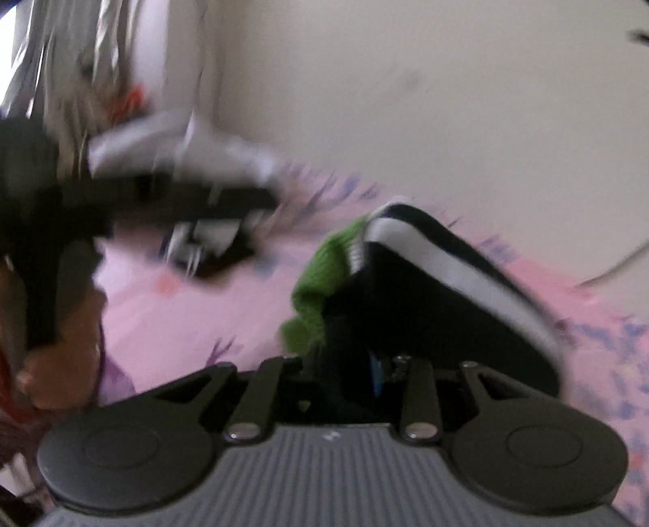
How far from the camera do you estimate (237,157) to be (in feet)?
1.360

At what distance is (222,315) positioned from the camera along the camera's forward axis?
25.9 centimetres

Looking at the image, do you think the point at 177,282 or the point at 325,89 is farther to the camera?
the point at 325,89

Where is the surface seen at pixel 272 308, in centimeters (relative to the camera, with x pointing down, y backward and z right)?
(3.8, -27.2, -5.6)

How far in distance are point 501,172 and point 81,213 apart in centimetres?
44.9

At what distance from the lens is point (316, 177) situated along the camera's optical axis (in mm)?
543

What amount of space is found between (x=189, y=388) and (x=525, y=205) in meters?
0.441

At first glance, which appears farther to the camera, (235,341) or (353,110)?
(353,110)

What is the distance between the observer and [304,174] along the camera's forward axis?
555 mm

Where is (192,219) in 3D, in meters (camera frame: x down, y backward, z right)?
(-0.019, -0.107, -0.055)

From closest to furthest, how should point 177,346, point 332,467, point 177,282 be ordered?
point 332,467 < point 177,346 < point 177,282

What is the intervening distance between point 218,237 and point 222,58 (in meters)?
0.609

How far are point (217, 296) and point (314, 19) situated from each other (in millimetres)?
508

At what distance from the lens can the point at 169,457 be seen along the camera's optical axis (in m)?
0.042

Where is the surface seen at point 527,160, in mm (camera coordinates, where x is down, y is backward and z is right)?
(-146, -329, 263)

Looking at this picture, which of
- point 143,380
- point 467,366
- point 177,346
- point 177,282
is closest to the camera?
point 467,366

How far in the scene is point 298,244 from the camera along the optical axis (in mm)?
360

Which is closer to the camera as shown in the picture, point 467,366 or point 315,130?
point 467,366

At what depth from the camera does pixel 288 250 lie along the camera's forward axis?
1.136ft

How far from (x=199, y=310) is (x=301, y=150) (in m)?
0.423

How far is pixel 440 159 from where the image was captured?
0.414 metres

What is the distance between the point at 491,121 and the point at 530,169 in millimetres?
86

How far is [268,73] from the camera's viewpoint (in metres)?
0.532
